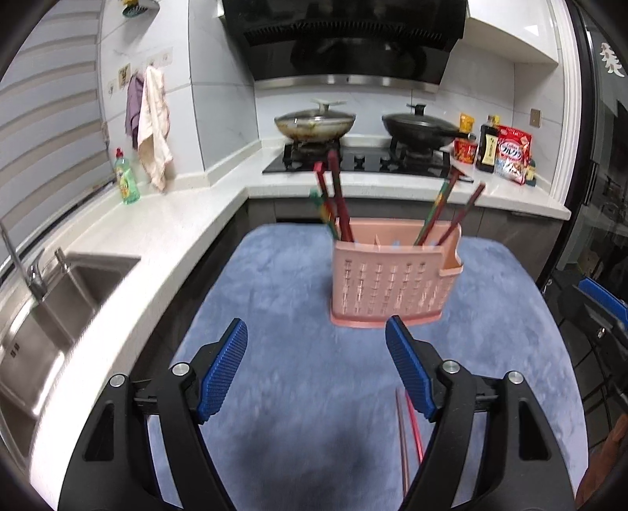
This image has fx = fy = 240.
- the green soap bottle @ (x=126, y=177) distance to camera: 0.665m
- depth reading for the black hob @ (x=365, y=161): 0.850m
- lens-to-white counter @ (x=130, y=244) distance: 0.469m
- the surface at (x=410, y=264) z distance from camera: 0.277m
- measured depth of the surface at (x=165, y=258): 0.413m
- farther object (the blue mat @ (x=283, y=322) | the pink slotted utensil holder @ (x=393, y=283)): the blue mat
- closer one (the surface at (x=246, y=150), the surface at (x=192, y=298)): the surface at (x=192, y=298)
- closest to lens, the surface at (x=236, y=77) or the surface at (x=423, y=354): the surface at (x=423, y=354)
